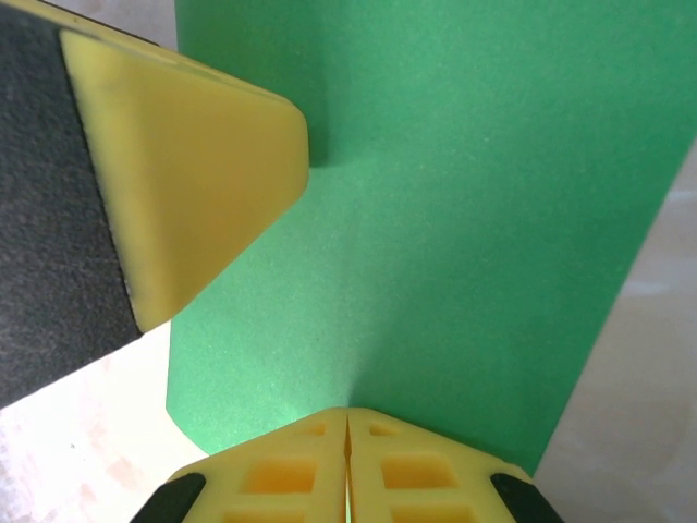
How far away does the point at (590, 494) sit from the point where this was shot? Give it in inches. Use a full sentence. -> Looking through the camera, the point at (590, 494) is about 2.7 in away.
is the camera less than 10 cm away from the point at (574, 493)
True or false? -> True
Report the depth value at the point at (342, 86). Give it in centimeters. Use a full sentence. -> Relative to the camera, the point at (342, 86) sits at a depth of 7.8 cm.
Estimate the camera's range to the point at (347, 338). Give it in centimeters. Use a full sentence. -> In camera coordinates, the point at (347, 338) has a depth of 8.9 cm.
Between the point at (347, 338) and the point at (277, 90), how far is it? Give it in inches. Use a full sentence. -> The distance from the point at (277, 90) to the point at (347, 338) is 2.1 in.
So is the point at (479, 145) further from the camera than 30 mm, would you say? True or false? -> True
